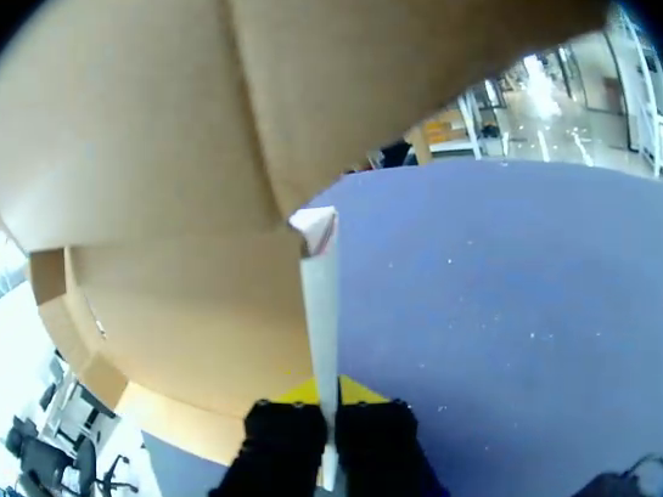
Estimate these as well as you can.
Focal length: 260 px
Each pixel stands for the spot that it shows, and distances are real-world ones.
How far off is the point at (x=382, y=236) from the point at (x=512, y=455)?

294 millimetres.

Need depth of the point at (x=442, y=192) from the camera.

361 millimetres.

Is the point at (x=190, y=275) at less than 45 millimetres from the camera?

No.

